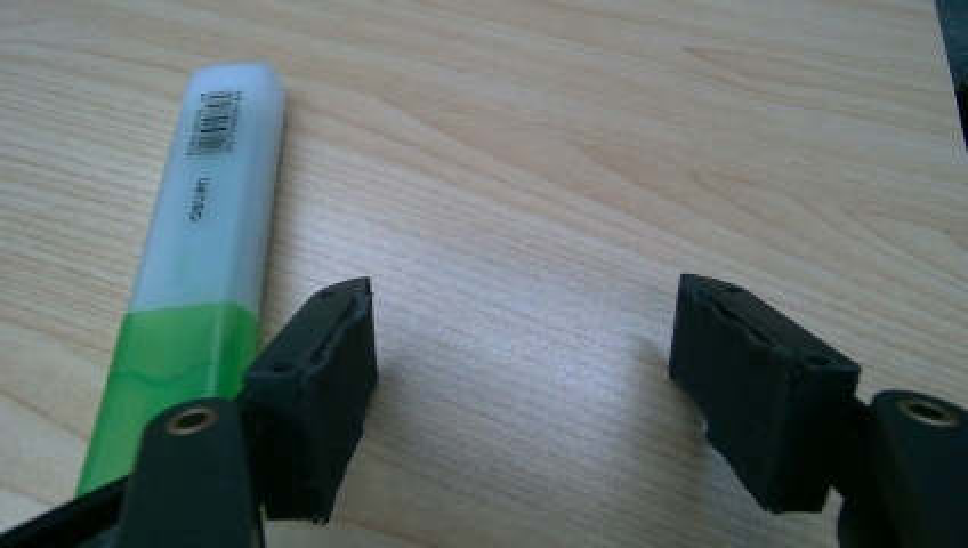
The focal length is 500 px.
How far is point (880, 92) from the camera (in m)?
0.156
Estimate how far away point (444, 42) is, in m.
0.166
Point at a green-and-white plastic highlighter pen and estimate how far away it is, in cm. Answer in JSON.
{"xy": [186, 336], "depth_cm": 9.6}
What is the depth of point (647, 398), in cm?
10.5
